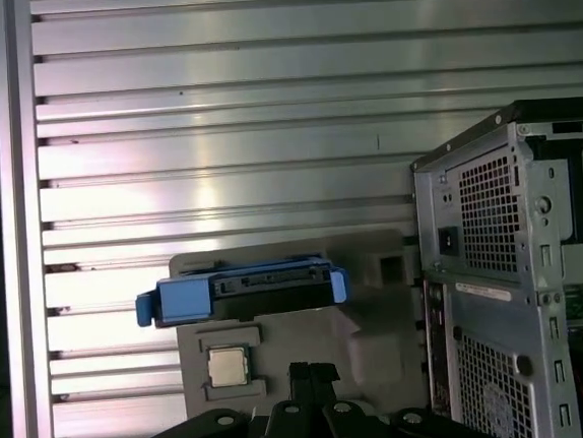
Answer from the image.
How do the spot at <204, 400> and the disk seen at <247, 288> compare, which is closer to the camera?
disk seen at <247, 288>

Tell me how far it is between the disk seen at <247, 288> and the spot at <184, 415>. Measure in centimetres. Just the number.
21.4

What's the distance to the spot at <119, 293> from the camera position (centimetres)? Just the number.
37.0

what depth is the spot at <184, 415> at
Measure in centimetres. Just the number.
36.3

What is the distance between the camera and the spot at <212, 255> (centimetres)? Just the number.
37.1

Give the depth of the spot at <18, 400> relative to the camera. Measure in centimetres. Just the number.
35.7

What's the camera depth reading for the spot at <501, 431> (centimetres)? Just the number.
25.2

